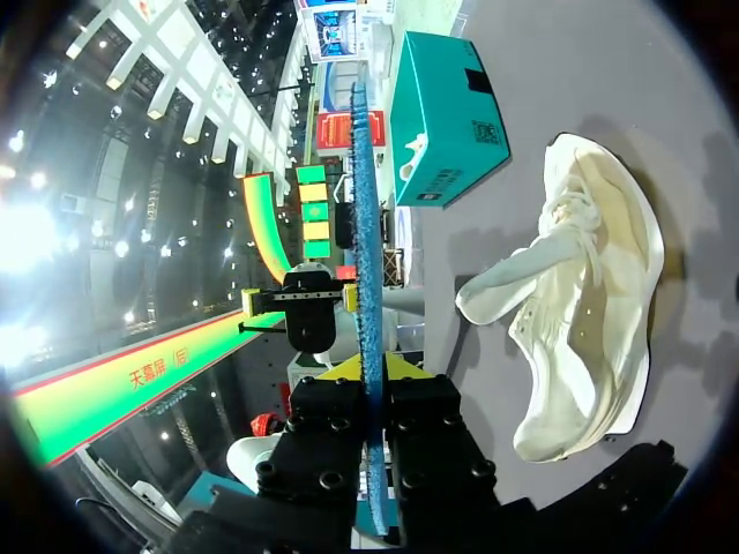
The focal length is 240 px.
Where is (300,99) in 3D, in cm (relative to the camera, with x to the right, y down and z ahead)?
(-265.2, -594.5, 705.0)

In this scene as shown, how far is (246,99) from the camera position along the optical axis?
18.317 ft

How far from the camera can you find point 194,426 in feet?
12.329

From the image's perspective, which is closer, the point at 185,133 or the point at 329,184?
the point at 185,133

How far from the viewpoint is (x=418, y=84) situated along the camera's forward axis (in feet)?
0.997

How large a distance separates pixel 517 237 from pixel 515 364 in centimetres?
20.1

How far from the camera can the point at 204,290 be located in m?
5.158

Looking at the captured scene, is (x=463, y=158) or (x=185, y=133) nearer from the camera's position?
(x=463, y=158)

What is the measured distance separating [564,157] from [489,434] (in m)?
0.484

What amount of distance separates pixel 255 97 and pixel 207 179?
3601 mm

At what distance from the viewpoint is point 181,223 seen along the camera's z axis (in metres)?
4.292

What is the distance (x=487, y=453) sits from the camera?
34.7 cm

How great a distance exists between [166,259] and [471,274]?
18.871 feet

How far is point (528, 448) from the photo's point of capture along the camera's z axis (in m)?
0.121

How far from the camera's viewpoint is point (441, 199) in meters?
0.585

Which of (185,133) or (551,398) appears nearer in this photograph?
(551,398)

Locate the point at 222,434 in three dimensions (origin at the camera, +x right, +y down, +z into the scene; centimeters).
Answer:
(-429.5, 478.0, 464.2)
